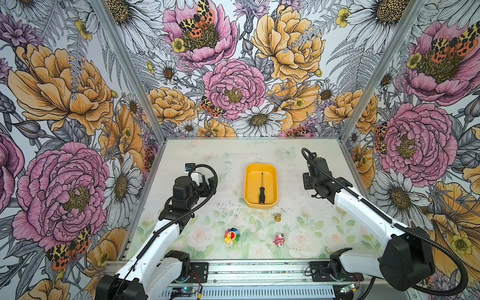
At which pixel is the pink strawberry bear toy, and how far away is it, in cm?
(279, 240), 79.4 cm
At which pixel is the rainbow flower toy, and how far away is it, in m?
(232, 235), 0.834 m
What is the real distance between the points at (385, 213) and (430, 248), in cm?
10.1
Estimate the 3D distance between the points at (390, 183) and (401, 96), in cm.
38.9
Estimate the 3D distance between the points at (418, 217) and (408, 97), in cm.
48.6
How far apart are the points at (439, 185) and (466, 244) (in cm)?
18.7
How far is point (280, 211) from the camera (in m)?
0.923
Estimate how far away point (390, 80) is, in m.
0.880
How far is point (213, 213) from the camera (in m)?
0.916
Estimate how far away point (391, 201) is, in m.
0.877
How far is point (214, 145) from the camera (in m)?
1.224
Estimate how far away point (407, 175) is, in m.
0.794
